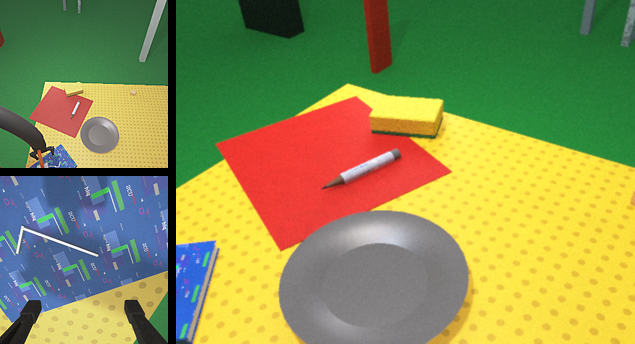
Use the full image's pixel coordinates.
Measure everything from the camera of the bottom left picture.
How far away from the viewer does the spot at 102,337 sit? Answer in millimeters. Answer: Roughly 188 mm from the viewpoint.
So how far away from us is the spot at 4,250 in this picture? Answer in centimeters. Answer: About 13.2 cm.
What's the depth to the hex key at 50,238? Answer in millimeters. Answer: It's 123 mm away.
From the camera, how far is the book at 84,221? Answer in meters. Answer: It's roughly 0.120 m from the lens.
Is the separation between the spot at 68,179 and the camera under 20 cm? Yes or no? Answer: Yes
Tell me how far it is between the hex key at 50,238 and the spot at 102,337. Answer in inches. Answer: I get 5.8 in.
